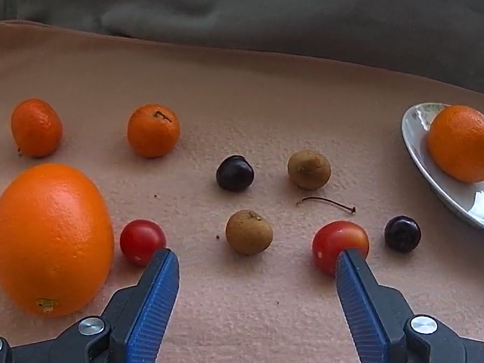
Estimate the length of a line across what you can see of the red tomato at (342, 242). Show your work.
Actual size ≈ 3.3 cm
Edges: (314, 259), (364, 230)
Size in pixels = √((364 − 314)² + (259 − 230)²) = 58 px
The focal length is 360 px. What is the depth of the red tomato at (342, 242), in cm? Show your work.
Distance from the camera = focal length × actual size ÷ size in pixels = 360 × 3.3 ÷ 58 = 20.5 cm
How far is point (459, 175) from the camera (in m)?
0.27
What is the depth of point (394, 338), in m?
0.07
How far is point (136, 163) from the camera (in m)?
0.23
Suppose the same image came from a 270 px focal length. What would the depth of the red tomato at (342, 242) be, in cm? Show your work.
Distance from the camera = focal length × actual size ÷ size in pixels = 270 × 3.3 ÷ 58 = 15.4 cm
